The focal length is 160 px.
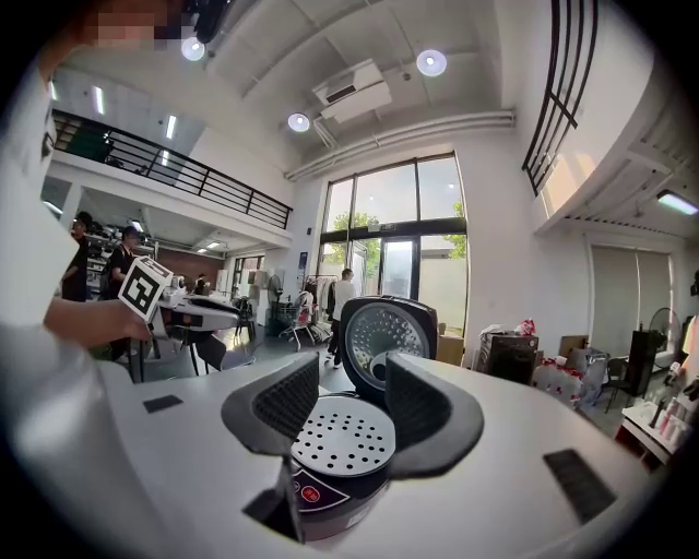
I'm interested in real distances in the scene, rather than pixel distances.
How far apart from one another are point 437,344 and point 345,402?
27.9 cm

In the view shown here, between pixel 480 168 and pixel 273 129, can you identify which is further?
pixel 273 129

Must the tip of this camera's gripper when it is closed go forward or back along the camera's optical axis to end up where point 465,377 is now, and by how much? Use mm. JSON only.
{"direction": "back", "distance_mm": 55}

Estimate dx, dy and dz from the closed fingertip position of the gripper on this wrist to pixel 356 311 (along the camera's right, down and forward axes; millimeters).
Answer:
(25, 50, 335)

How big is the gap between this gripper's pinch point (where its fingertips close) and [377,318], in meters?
0.317

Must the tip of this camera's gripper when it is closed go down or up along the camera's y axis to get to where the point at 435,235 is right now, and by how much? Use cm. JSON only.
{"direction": "up", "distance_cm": 81.8}

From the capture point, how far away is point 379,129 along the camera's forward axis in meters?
3.498

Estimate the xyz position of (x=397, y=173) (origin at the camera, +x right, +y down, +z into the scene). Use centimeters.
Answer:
(117.3, -251.3, 367.3)

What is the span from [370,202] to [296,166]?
3.136 m

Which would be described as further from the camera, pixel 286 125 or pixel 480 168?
pixel 286 125

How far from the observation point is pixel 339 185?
15.125 feet

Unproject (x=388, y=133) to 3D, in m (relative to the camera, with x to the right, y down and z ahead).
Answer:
(0.877, -3.208, 3.070)

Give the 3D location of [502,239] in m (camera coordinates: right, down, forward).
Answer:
(2.551, -0.571, 2.150)

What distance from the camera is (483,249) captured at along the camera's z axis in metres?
2.320

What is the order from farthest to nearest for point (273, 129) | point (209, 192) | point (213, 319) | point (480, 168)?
point (273, 129) > point (209, 192) > point (480, 168) > point (213, 319)

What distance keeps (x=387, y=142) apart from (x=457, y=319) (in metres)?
4.130

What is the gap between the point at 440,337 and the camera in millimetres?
1634

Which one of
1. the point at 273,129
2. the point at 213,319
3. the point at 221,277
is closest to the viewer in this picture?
the point at 213,319

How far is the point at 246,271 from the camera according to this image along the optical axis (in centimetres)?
580.9

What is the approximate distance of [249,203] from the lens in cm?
385.2

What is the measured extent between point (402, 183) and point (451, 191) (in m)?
1.153

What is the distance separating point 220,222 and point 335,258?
2.973m

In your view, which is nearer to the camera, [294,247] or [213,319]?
[213,319]

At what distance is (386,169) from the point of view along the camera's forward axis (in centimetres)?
384.6

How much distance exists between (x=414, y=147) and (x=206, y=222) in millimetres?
5010

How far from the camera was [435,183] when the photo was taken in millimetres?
3140

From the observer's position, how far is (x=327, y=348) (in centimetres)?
314.8
